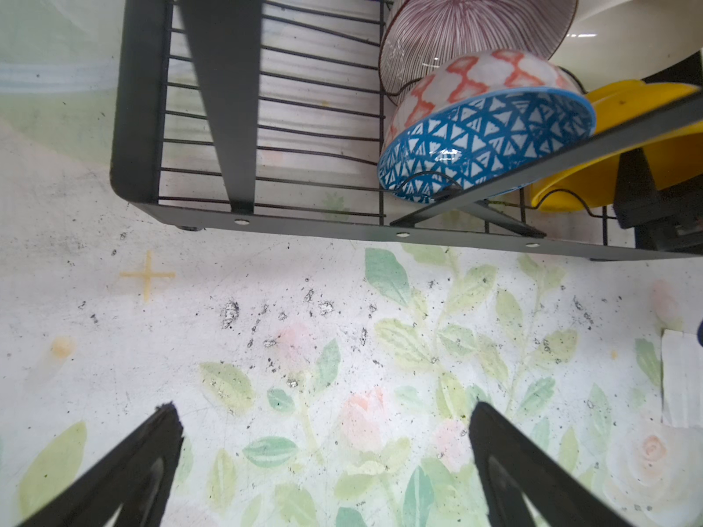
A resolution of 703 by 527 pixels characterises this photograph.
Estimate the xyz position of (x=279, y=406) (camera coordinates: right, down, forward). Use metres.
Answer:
(-0.052, 0.095, 0.212)

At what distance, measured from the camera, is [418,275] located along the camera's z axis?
251mm

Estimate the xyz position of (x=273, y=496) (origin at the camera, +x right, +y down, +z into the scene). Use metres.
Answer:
(-0.056, 0.152, 0.208)

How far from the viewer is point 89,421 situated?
0.18 meters

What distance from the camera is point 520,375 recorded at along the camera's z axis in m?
0.28

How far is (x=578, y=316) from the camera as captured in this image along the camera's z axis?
0.982ft

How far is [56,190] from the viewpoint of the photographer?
0.577 ft

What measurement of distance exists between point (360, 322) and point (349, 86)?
178 millimetres

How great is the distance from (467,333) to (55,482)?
0.30 meters

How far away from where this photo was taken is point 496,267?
0.901 feet

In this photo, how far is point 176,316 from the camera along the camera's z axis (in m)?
0.19

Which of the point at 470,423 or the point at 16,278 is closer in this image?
the point at 470,423

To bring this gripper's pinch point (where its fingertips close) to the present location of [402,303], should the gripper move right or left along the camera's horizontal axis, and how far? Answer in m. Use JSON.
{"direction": "right", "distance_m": 0.048}

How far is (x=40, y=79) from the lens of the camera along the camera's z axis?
6.91 inches

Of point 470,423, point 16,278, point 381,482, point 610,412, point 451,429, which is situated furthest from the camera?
point 610,412

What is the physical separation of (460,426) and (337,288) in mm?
149

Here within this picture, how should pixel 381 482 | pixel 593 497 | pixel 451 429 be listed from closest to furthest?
pixel 593 497, pixel 381 482, pixel 451 429

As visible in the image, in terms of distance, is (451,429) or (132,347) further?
(451,429)

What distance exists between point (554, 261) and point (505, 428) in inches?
10.19

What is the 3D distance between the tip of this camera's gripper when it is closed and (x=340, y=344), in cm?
13.3

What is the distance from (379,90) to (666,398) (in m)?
0.40

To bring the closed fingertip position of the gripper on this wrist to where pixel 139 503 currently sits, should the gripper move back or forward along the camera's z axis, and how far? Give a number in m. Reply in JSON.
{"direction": "back", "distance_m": 0.021}

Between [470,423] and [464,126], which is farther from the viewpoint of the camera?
[464,126]

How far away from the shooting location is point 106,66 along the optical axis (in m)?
0.19

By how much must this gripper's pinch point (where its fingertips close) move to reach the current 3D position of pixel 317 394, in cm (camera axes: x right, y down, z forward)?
(-1.8, 4.2, 12.6)

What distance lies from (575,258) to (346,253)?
22.9 centimetres

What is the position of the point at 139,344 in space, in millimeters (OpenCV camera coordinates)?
(-140, 50, 187)
